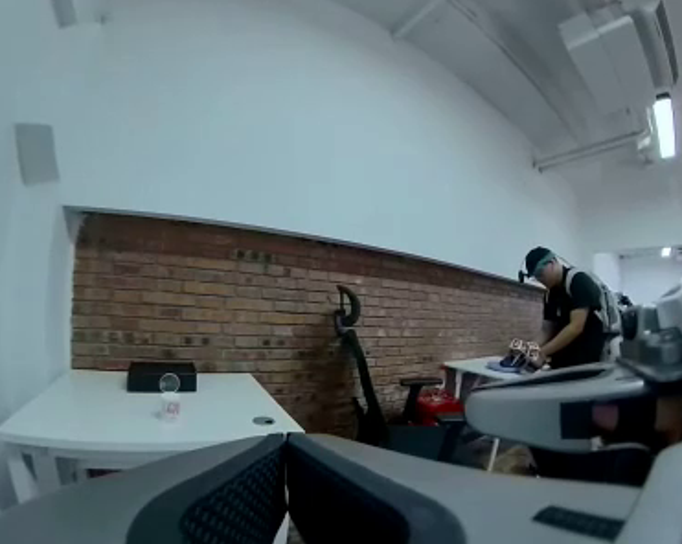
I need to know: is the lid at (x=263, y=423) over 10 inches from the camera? yes
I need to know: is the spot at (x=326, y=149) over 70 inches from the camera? no
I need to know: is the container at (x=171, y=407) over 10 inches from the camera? yes
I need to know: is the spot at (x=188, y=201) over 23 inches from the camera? yes
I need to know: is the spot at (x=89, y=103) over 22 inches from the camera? yes
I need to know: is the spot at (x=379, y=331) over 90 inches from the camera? no
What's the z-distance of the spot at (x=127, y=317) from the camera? around 36.0 inches
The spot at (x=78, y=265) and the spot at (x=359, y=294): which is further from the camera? the spot at (x=359, y=294)
